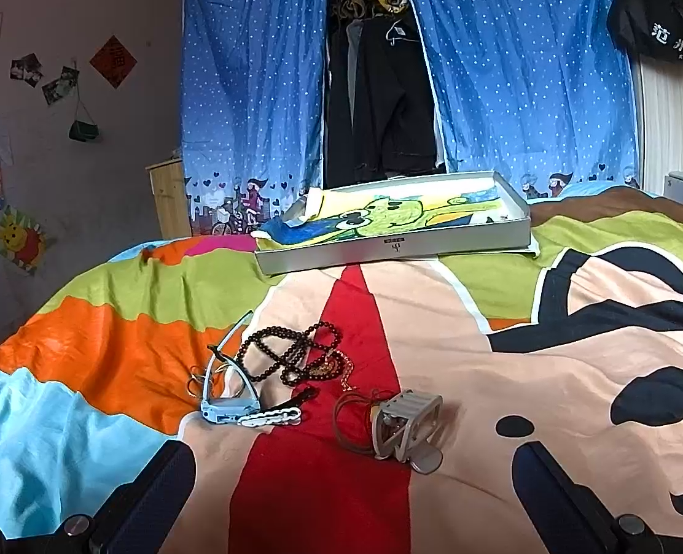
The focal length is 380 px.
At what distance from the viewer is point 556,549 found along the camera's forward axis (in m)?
0.06

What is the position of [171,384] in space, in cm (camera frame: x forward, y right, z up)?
(35.3, -17.8, -10.6)

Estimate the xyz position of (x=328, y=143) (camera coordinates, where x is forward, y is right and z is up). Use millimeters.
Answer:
(1217, -46, 453)

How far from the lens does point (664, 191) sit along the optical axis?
89.9 cm

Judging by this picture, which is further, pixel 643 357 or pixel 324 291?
pixel 324 291

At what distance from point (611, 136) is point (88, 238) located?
260.5 centimetres

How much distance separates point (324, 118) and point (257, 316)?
959mm

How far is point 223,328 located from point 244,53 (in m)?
1.18

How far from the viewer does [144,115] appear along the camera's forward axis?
2295 mm

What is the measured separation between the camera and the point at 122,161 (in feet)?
7.09

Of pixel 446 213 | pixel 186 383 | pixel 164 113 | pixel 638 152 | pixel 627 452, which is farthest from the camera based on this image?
pixel 164 113

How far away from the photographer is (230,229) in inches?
56.90

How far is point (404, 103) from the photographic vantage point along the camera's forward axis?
1.15 meters

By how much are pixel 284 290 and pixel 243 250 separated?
22.4 cm

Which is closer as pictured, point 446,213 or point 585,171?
point 446,213

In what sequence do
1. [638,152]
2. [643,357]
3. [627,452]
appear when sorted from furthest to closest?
1. [638,152]
2. [643,357]
3. [627,452]

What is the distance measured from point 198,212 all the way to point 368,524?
1.44 meters

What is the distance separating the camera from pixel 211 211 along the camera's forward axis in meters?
1.43

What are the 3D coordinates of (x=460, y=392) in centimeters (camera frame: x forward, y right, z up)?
(30.3, 10.3, -9.8)

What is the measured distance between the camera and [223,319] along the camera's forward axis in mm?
461

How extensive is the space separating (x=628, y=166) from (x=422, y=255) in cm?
94.3

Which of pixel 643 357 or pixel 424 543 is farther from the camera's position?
pixel 643 357

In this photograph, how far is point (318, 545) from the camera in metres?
0.17
